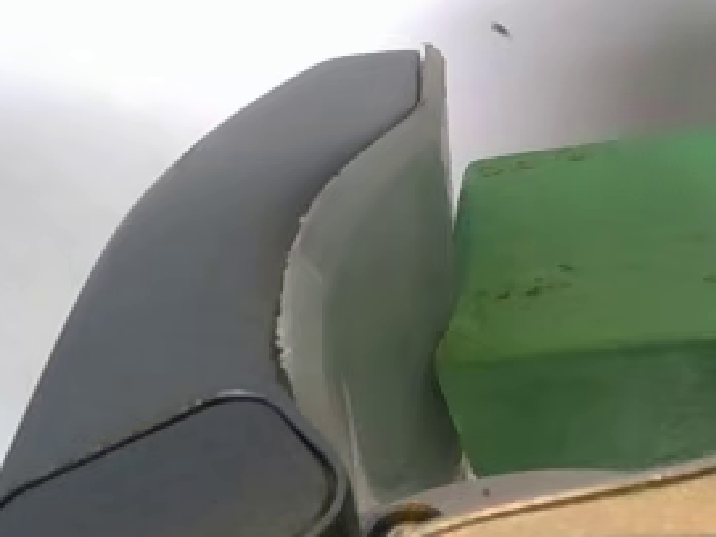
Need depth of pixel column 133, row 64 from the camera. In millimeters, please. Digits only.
277
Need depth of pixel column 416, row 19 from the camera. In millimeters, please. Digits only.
264
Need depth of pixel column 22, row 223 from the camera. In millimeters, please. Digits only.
310
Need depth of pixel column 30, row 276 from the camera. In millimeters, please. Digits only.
322
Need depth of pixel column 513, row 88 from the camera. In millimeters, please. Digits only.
273
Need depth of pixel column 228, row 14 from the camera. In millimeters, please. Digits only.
266
